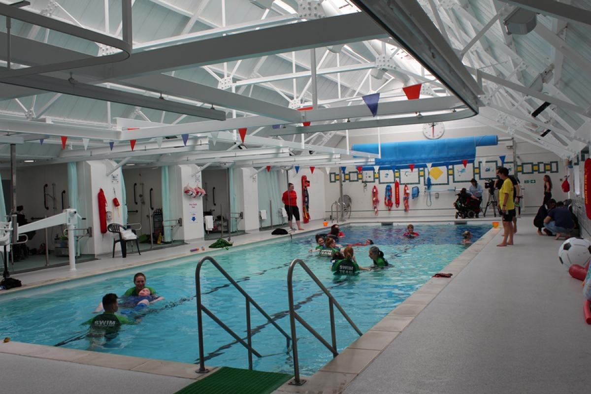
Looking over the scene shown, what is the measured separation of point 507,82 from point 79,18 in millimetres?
7507

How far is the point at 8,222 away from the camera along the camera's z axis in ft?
29.5

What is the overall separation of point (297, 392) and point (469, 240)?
35.0 feet

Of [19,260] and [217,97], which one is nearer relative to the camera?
[217,97]

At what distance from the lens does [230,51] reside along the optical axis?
3.65 m

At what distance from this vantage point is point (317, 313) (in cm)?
714

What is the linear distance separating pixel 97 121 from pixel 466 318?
10.1 metres

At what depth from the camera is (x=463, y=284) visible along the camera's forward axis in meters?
6.64

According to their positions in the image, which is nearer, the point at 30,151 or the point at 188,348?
the point at 188,348

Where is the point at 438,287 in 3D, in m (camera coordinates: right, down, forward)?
(1.87, 1.18, 6.63)

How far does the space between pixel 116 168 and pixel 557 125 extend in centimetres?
1083

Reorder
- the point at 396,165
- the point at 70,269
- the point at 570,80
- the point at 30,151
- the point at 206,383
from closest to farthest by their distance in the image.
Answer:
the point at 206,383 < the point at 570,80 < the point at 70,269 < the point at 30,151 < the point at 396,165

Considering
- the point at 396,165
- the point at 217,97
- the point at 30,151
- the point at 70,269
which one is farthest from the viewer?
the point at 396,165

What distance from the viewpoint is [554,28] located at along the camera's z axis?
14.8 ft

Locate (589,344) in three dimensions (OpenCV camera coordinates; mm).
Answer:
(2256, 1133, 3891)

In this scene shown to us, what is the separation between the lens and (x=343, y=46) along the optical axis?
13.5 meters

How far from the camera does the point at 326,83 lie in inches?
703

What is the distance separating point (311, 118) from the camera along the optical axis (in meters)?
6.95

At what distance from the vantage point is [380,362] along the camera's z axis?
3.72 metres

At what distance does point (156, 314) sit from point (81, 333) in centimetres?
108

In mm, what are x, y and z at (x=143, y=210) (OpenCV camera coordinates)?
(-5255, 467, 17469)

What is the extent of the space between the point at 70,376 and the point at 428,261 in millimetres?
8729

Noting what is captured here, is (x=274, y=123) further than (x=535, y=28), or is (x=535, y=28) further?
(x=274, y=123)
